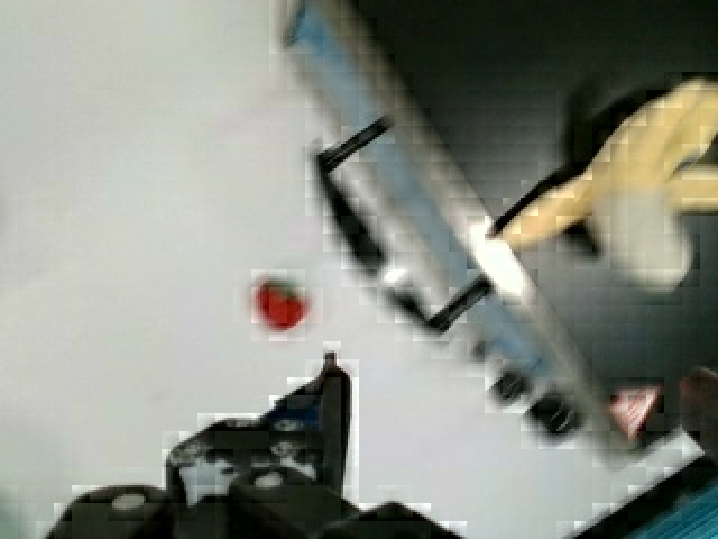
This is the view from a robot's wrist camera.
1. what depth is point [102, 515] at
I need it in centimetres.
About 9.5 centimetres.
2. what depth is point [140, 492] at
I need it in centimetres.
About 9.9 centimetres.
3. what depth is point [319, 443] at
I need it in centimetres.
About 11.7 centimetres.
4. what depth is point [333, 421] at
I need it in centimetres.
About 12.7 centimetres.
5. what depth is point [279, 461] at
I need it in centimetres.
About 10.9 centimetres.
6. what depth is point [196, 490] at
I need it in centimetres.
About 10.4 centimetres.
